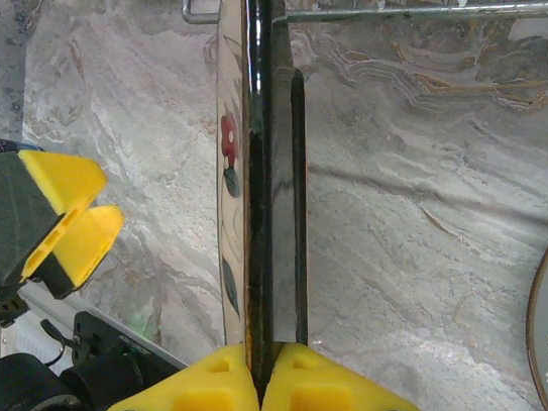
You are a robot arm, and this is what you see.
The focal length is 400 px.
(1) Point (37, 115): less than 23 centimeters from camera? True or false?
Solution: False
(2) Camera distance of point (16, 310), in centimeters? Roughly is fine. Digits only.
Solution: 20
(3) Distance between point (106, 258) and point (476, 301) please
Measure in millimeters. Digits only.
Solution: 348
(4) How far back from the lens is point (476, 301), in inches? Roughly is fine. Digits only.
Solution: 9
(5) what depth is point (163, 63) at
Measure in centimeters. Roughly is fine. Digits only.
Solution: 35
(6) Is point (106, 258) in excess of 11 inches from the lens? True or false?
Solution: True
